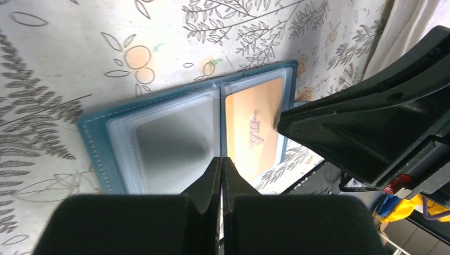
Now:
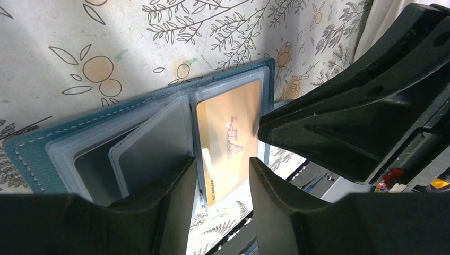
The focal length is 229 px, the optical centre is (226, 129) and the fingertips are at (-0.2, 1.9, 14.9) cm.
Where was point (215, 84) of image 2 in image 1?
[242, 80]
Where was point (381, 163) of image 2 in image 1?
[391, 166]
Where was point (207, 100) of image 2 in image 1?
[235, 94]
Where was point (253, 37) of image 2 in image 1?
[273, 46]
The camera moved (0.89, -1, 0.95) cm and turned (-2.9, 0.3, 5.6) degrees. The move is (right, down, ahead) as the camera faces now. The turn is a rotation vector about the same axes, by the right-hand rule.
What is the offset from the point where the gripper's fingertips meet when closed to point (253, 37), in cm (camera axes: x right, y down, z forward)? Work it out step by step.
In image 1: (273, 46)
Lens distortion: small
With the camera's turn undone = (273, 46) rotated by (2.9, -0.3, -5.6) degrees = (264, 28)
Shift in x = 264 - 253 = 11 px
Pixels from centre = 264 - 226 = 38 px
Depth = (focal length × move right - pixels from centre × move ahead) / shift = (229 × 0.89 - 38 × 0.95) / 11 = (203.81 - 36.1) / 11 = 167.71 / 11 = 15.2 cm
Right of the camera = (x - centre x) × depth / focal length = (253 - 226) × 15.2 / 229 = 1.8 cm
Down from the camera = (y - centre y) × depth / focal length = (37 - 129) × 15.2 / 229 = -6.1 cm
From the fingertips = (right, down, depth) - fingertips = (1.8, -6.1, 15.2) - (-0.2, 1.9, 14.9) = (2.0, -8.0, 0.3) cm
Between the fingers? no
